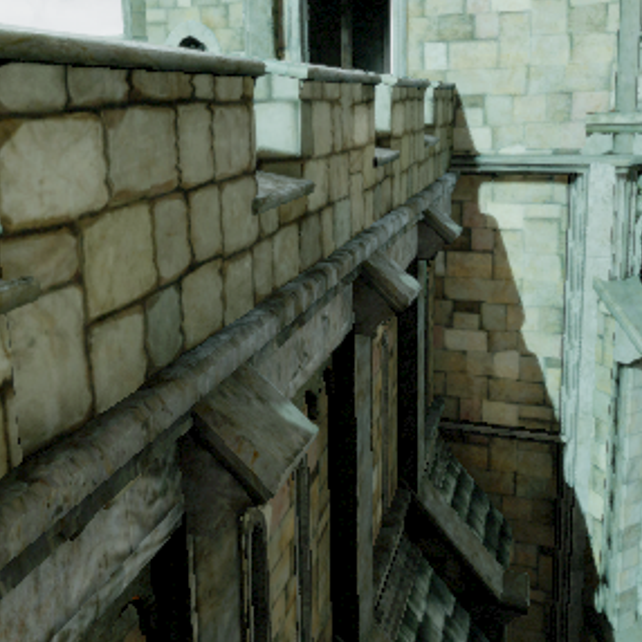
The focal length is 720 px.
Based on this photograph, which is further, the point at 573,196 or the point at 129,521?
the point at 573,196

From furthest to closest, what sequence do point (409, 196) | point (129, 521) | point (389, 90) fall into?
point (409, 196)
point (389, 90)
point (129, 521)

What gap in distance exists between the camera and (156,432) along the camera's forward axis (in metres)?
3.04

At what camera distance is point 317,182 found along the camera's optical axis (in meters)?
5.32

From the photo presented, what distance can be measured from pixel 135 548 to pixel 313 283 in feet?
7.31

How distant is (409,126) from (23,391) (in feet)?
22.6

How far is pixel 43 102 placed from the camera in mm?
2369

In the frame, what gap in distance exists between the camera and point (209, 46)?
1306 cm

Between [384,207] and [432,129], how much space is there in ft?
11.5

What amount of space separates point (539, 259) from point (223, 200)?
31.8 ft

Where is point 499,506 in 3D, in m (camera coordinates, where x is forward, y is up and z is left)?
(14.06, -3.36, -3.31)

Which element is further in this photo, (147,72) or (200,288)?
(200,288)

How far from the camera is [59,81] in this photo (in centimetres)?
244

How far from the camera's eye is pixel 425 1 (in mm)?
11706

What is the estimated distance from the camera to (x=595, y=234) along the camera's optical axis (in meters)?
11.8

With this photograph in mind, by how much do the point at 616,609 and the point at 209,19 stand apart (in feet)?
42.0

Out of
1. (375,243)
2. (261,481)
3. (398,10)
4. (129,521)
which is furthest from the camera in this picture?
(398,10)

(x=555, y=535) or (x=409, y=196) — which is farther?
(x=555, y=535)

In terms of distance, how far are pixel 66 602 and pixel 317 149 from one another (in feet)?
11.5

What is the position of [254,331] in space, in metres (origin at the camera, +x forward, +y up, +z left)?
(3.98, -0.04, 0.37)

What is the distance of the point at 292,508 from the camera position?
19.9ft

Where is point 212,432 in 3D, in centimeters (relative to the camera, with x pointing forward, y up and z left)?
(347, -50, 52)

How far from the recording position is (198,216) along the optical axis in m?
3.54
